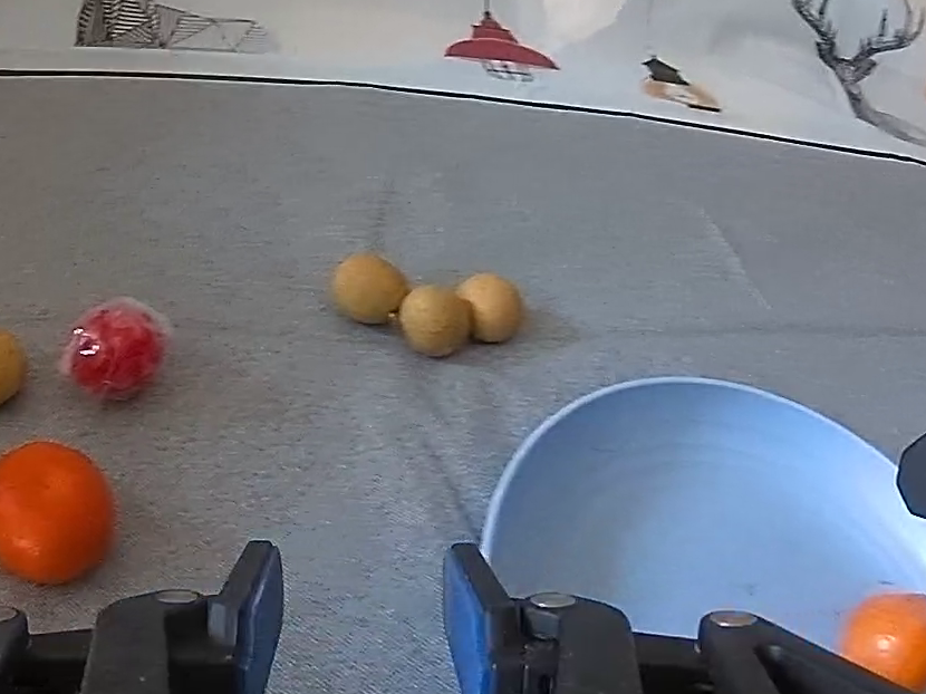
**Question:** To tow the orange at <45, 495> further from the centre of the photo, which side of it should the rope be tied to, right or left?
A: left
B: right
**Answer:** A

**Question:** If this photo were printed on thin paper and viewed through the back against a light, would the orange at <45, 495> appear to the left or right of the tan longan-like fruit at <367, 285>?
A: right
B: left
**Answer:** A

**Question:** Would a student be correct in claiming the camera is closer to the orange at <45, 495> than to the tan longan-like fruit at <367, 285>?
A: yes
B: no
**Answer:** A

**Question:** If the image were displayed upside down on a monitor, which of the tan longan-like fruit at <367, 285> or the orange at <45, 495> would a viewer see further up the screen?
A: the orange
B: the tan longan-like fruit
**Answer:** A

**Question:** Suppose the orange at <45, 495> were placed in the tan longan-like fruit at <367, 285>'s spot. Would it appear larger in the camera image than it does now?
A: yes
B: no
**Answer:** B

